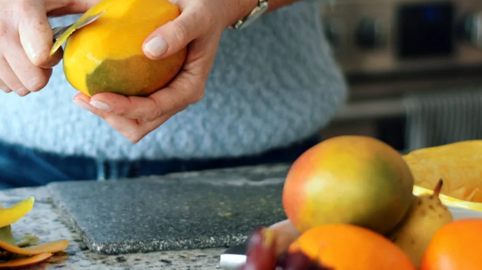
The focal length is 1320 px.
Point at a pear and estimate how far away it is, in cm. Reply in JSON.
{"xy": [421, 225], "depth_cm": 91.7}
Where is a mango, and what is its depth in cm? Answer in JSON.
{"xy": [349, 186], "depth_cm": 90.1}
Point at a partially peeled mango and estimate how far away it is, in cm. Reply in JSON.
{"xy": [120, 45], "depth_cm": 105.2}
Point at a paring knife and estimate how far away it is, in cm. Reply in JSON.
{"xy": [63, 34], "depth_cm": 105.5}
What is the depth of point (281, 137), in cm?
140.0
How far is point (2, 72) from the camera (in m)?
1.098
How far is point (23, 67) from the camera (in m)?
1.073
